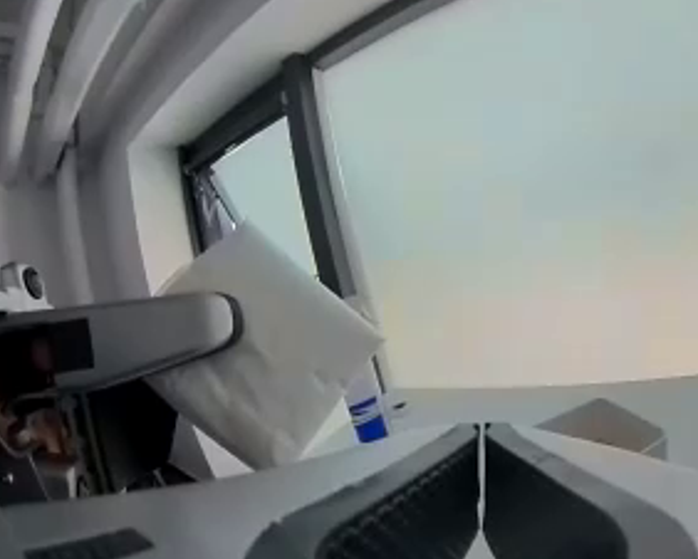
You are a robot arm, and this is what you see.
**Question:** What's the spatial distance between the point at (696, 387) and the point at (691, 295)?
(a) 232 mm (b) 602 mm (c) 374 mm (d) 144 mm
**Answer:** (c)

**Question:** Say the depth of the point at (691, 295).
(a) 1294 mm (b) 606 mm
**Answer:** (b)

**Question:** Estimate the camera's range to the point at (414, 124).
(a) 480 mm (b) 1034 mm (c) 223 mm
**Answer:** (b)

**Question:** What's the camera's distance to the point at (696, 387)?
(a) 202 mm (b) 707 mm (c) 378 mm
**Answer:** (c)

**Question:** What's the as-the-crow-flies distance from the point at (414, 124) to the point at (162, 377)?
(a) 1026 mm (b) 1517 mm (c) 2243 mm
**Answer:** (a)

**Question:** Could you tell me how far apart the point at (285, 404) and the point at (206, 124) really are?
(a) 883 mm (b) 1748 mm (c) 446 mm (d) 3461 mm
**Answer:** (b)

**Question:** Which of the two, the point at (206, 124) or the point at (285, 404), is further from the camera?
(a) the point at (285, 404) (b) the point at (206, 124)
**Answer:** (b)

